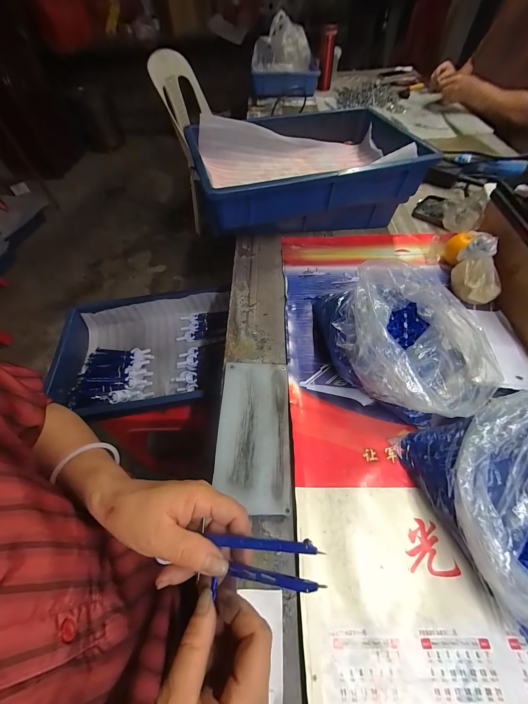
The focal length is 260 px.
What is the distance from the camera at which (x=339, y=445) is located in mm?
344

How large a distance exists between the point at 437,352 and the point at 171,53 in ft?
5.71

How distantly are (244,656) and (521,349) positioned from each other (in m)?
0.52

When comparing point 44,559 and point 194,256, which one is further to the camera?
point 194,256

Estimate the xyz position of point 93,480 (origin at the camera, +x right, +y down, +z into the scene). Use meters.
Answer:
(-0.157, 0.119, 0.245)

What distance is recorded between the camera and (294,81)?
1.08m

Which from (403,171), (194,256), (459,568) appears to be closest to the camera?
(459,568)

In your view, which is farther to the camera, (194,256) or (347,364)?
(194,256)

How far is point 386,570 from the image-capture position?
273mm

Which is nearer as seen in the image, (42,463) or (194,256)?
(42,463)

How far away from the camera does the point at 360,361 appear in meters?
0.34

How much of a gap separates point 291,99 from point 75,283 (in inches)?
56.87

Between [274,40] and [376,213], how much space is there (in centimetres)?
113.7

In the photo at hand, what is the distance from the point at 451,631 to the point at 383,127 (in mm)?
829

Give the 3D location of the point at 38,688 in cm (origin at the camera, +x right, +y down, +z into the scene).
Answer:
(-13.7, 20.4, 16.1)

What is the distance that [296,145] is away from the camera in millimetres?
616

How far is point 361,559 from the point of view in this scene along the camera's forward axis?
0.912 ft

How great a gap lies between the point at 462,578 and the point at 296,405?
0.803 ft

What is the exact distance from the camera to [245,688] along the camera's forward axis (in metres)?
0.15

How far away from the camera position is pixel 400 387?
0.997 ft

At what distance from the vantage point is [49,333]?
1.35 metres

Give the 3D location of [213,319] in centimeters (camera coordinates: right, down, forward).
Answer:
(-13.0, -8.4, 68.2)

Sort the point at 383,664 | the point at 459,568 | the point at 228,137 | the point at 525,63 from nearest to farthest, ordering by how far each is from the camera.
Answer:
the point at 383,664, the point at 459,568, the point at 228,137, the point at 525,63
